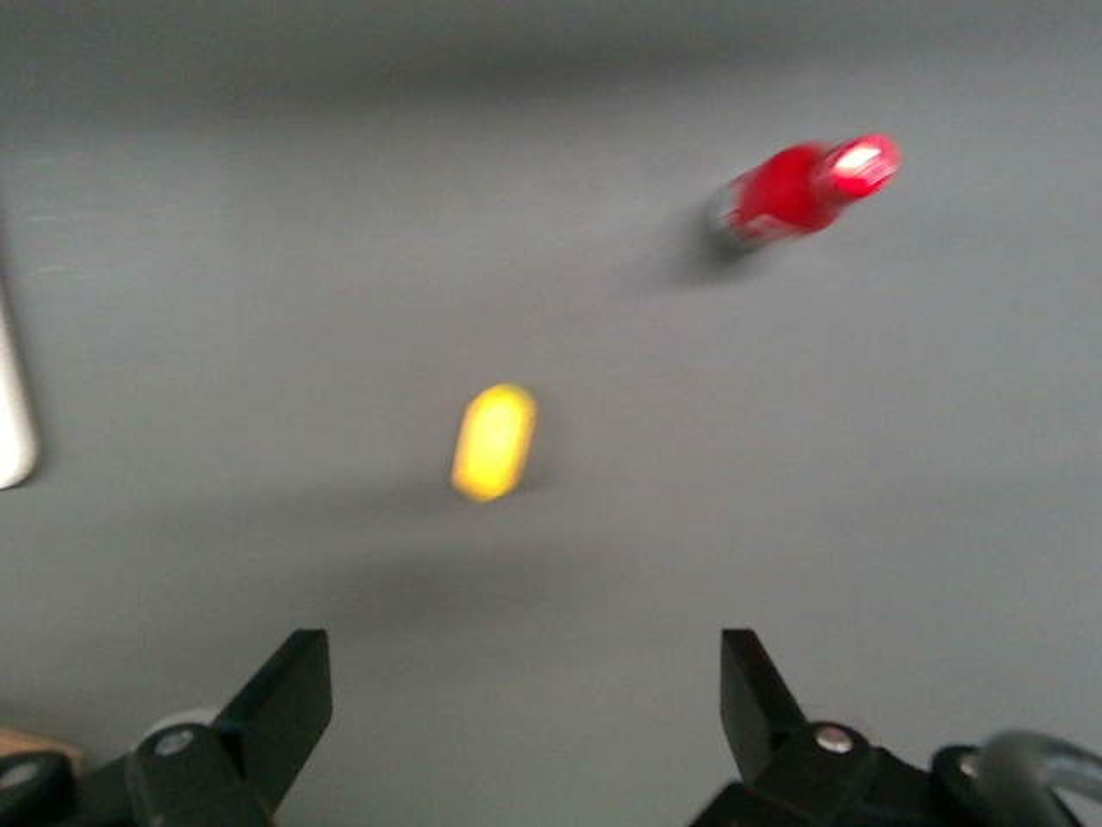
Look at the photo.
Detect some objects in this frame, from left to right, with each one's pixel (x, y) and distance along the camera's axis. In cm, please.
1. white plastic object: [18, 438], 48.6 cm
2. yellow capsule-shaped object: [495, 436], 46.6 cm
3. red bottle: [803, 188], 34.1 cm

